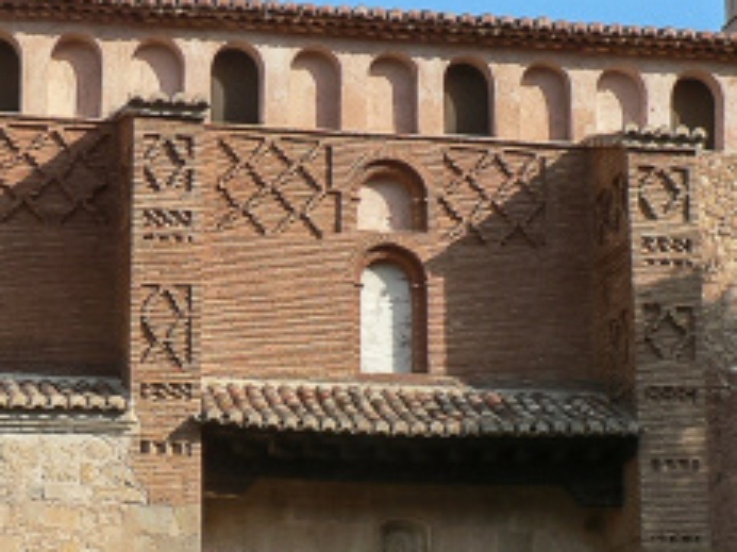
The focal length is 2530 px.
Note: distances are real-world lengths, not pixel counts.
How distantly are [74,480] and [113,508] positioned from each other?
405mm

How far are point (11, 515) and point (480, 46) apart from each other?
6870mm

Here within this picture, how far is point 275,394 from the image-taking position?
22418 mm

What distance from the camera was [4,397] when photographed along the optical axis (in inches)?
843

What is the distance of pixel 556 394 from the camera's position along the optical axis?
23167 mm

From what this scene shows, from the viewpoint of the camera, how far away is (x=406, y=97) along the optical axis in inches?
971

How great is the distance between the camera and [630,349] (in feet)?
75.3

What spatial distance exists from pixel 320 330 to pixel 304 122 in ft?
7.57

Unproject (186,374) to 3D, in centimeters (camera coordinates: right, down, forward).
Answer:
(-157, 86, 2187)

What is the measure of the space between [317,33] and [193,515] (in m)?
5.37

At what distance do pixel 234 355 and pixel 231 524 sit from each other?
154 centimetres

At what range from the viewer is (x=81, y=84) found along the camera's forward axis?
24.1 m

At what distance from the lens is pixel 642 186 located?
2336 centimetres

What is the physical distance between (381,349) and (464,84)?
3057mm

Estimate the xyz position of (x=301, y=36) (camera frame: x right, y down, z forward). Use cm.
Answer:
(-64, -230, 2445)

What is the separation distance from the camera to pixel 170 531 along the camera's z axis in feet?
70.3

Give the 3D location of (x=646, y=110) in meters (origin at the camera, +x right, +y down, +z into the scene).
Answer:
(2.75, -1.64, 25.06)

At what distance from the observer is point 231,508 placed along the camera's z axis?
22.4m
